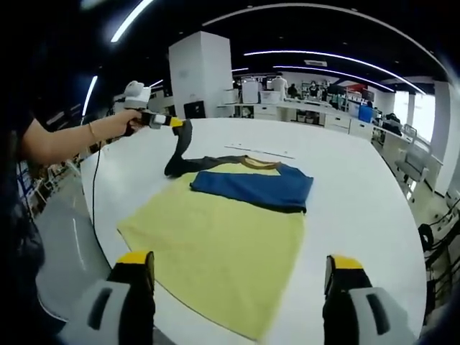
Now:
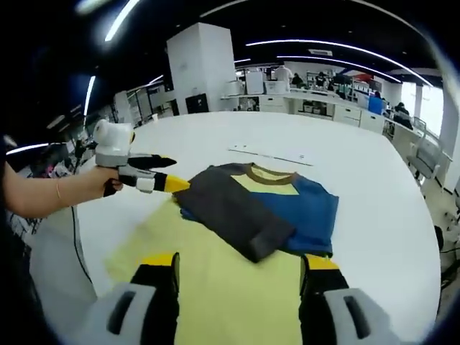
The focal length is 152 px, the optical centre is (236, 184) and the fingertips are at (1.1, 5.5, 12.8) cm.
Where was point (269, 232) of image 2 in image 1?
[257, 196]
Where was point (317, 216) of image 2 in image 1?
[294, 188]
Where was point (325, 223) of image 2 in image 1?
[300, 192]
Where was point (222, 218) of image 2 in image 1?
[221, 189]
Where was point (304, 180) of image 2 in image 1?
[285, 167]
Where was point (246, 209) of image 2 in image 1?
[239, 183]
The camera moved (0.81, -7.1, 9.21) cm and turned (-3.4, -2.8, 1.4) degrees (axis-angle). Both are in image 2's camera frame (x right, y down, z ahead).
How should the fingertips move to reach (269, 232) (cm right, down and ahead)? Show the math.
Same point in image 1: (257, 196)
Lens distortion: small
Without the rotation = (257, 196) rotated by (3.4, 2.8, -1.4) degrees = (265, 186)
Shift in y = 186 - 232 = -46 px
Pixels from centre = 186 - 184 = 2 px
Depth = (focal length × move down - pixels from centre × move ahead) / shift = (152 × (-7.1) - 2 × 9.21) / (-46) = (-1079.2 - 18.42) / (-46) = -1097.62 / (-46) = 23.9 cm
Right of the camera ≈ 5.4 cm
Down from the camera ≈ 8.0 cm
From the fingertips = (right, down, depth) - fingertips = (5.4, 8.0, 23.9) - (1.1, 5.5, 12.8) = (4.3, 2.5, 11.1) cm
Would the fingertips close on that exact spot? no
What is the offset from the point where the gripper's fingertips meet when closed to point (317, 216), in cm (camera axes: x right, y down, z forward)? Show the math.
Same point in image 1: (294, 188)
Lens distortion: too large to triangulate
Depth ≈ 24.1 cm
Right of the camera ≈ 14.5 cm
Down from the camera ≈ 5.9 cm
From the fingertips = (right, down, depth) - fingertips = (14.5, 5.9, 24.1) - (1.1, 5.5, 12.8) = (13.4, 0.4, 11.3) cm
Would the fingertips close on that exact spot? no
